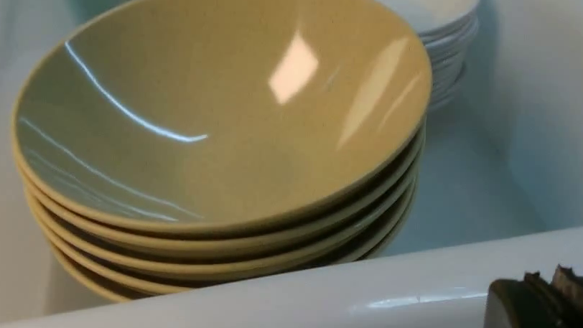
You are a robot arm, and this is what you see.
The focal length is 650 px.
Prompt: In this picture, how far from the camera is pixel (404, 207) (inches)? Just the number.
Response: 13.2

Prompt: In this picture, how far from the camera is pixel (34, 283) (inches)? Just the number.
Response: 15.5

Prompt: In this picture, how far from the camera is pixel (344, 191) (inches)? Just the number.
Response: 11.0

